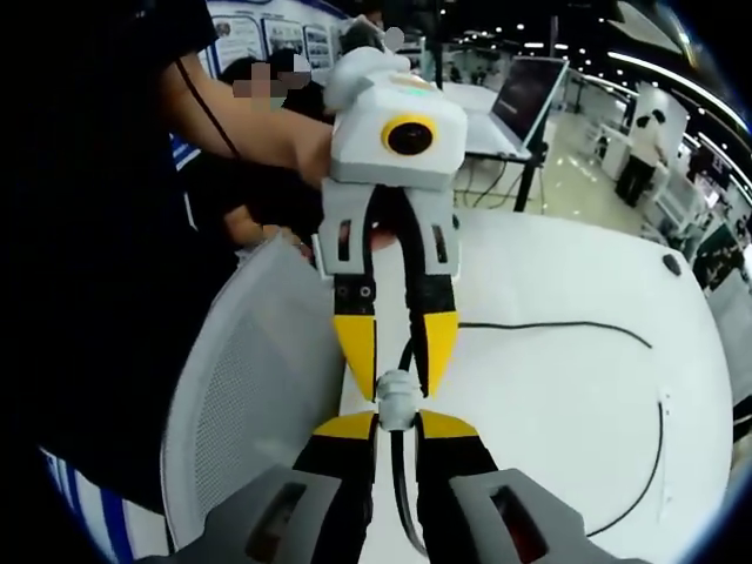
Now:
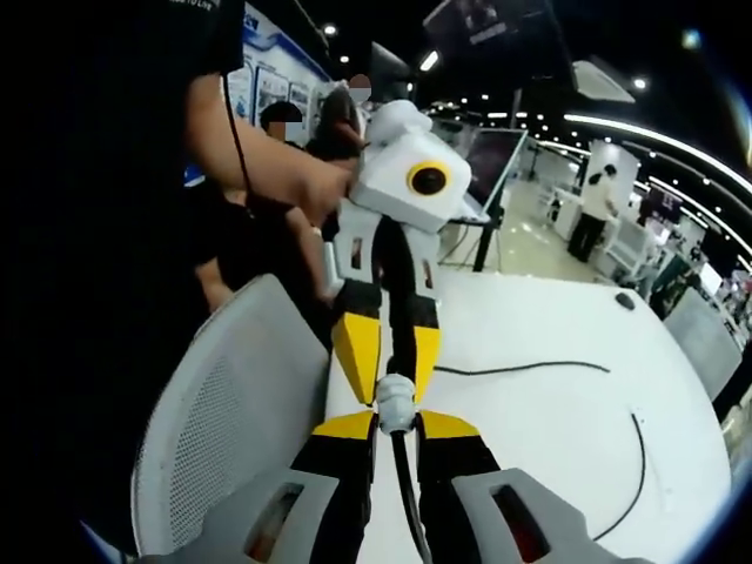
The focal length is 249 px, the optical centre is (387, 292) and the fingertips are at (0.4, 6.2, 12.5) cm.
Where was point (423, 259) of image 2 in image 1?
[434, 225]
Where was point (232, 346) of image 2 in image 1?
[247, 315]
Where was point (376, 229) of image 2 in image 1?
[368, 204]
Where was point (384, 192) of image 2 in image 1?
[362, 161]
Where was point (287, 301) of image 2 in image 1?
[304, 258]
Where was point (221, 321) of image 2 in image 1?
[233, 292]
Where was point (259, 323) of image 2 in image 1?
[275, 286]
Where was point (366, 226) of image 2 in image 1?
[355, 203]
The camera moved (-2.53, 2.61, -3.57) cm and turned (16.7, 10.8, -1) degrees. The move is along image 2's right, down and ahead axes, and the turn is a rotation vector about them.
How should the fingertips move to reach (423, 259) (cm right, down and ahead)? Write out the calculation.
In image 1: (434, 225)
Lens distortion: small
Without the rotation = (434, 225) rotated by (-16.7, -10.8, 1) degrees = (386, 300)
Parallax in y = 300 − 259 = 41 px
Pixels from centre = 300 − 292 = 8 px
Depth = (focal length × move down − pixels from centre × move ahead) ÷ parallax = (249 × 2.61 − 8 × (-3.57)) ÷ 41 = (649.89 − (-28.56)) ÷ 41 = 678.45 ÷ 41 = 16.5 cm
Right of the camera = (x − centre x) × depth ÷ focal length = (423 − 387) × 16.5 ÷ 249 = 2.4 cm
Down from the camera = (y − centre y) × depth ÷ focal length = (259 − 292) × 16.5 ÷ 249 = -2.2 cm
Offset = (right, down, depth) − fingertips = (2.4, -2.2, 16.5) − (0.4, 6.2, 12.5) = (2.0, -8.4, 4.0) cm
Would closing now pinch that exact spot? no
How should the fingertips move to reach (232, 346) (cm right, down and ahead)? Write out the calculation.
In image 1: (247, 315)
Lens distortion: too large to triangulate
Estimated depth ≈ 22.2 cm
Right of the camera ≈ -16.5 cm
Down from the camera ≈ 5.7 cm
Offset = (right, down, depth) − fingertips = (-16.5, 5.7, 22.2) − (0.4, 6.2, 12.5) = (-16.9, -0.5, 9.7) cm
Would closing now pinch that exact spot? no
